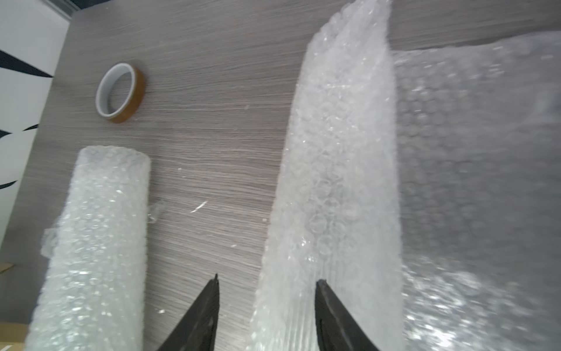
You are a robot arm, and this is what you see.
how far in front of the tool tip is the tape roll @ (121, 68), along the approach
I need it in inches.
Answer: 12 inches.
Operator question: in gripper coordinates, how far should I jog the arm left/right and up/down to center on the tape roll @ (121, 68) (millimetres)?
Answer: Left 246 millimetres; up 92 millimetres.
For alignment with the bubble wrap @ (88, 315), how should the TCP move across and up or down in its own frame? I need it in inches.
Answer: Left 6 inches; down 4 inches.
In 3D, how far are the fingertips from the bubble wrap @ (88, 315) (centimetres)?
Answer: 19 centimetres.
